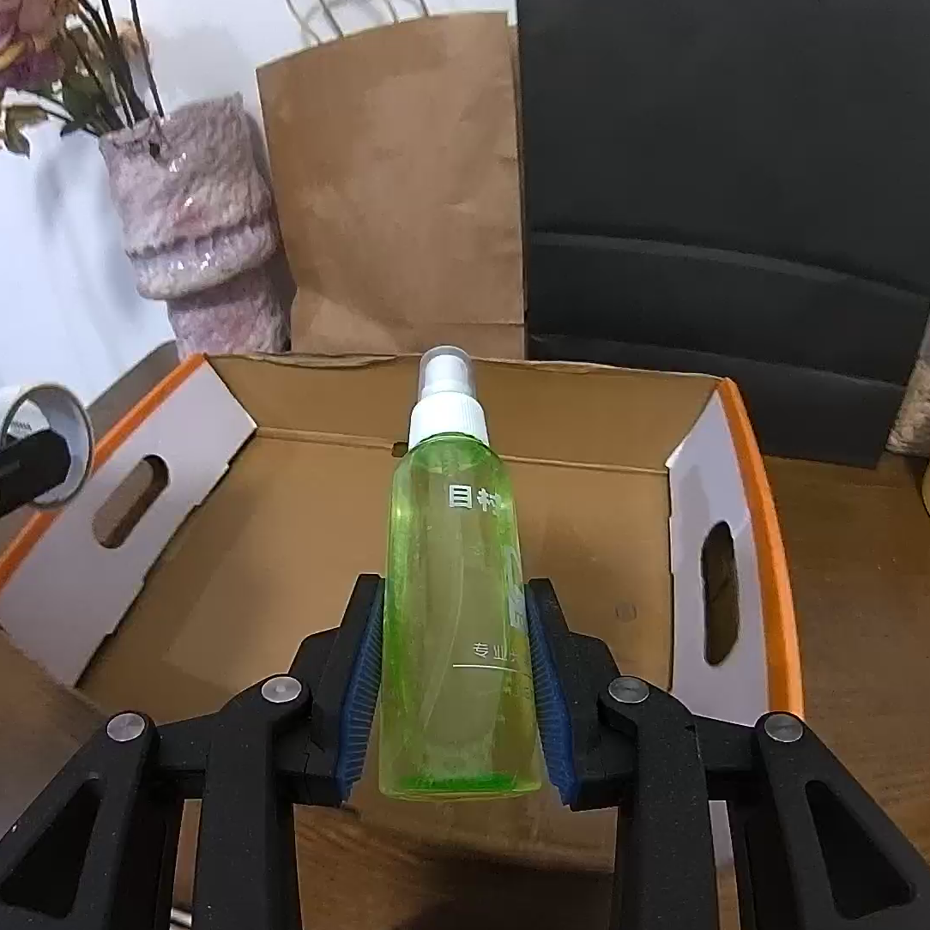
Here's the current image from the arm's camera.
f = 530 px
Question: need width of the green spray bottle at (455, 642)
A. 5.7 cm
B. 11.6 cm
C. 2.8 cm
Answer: C

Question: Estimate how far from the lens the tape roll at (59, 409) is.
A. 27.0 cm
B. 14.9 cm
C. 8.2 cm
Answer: B

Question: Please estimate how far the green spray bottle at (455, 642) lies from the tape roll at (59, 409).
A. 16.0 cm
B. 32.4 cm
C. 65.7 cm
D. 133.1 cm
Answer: A

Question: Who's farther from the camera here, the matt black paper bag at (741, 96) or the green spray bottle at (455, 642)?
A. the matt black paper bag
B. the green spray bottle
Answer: A

